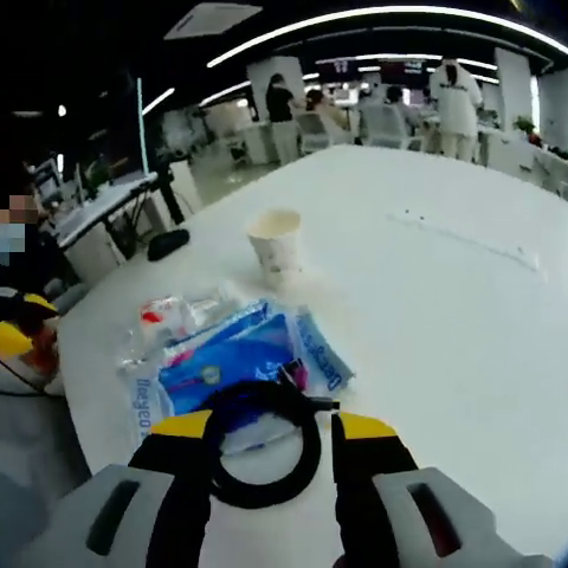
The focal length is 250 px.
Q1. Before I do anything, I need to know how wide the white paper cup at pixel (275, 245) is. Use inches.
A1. Best guess: 1.9 inches.

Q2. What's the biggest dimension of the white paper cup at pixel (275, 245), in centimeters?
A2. It's 10.0 centimeters long.

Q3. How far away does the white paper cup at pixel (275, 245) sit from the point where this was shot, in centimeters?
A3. It's roughly 26.1 centimeters from the lens.

